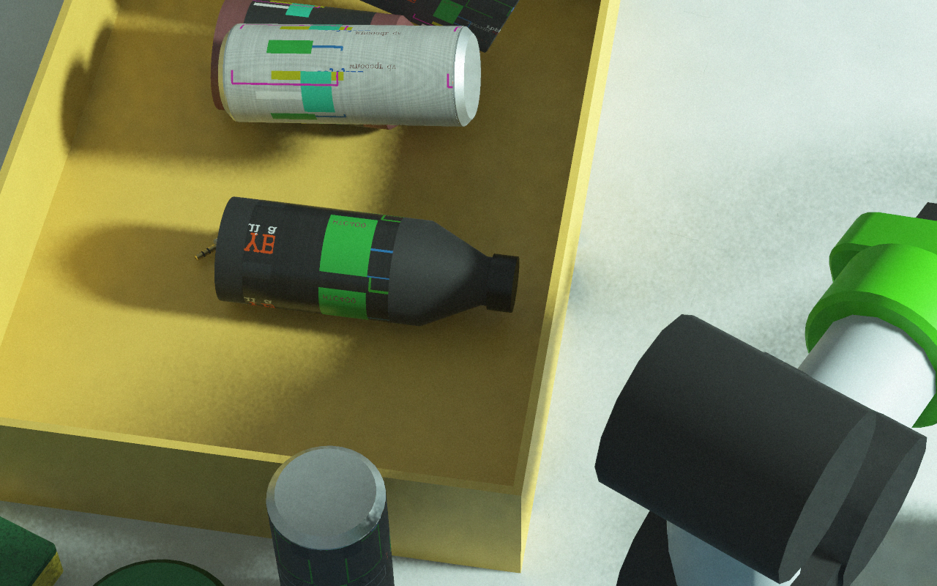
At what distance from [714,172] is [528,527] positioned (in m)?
0.25

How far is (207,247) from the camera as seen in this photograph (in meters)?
1.22

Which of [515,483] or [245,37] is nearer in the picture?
[515,483]

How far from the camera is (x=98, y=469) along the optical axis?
1.09 m

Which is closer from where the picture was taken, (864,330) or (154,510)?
(864,330)

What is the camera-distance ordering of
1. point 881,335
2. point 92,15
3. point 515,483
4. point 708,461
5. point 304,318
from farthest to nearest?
1. point 92,15
2. point 304,318
3. point 515,483
4. point 881,335
5. point 708,461

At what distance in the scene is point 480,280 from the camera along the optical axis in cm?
115.7

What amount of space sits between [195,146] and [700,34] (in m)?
0.30

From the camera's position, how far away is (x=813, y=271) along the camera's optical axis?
1.21 m

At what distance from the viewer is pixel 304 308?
1169mm

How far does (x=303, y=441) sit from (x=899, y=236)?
0.34m

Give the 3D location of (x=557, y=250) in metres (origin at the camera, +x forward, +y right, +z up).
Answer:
(1.126, 0.045, 0.021)

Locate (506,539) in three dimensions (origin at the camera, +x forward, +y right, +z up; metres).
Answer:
(1.077, 0.018, -0.120)

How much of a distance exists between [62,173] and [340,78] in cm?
19.1

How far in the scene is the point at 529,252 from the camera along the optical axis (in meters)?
1.22

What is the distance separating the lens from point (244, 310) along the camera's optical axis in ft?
3.92

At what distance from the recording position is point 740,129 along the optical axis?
4.163ft
